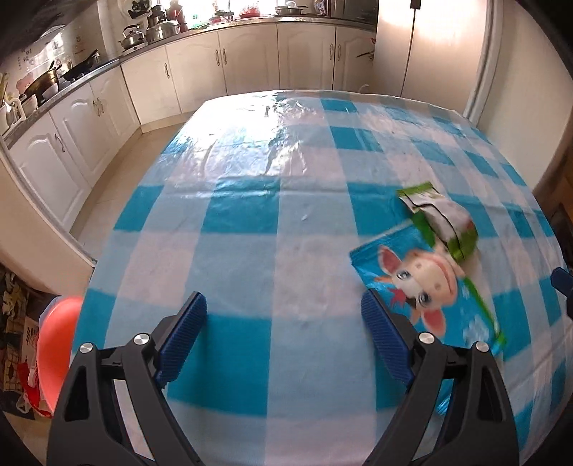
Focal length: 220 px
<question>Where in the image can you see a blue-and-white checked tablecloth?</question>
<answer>250,251</answer>
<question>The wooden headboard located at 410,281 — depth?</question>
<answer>wooden headboard not found</answer>
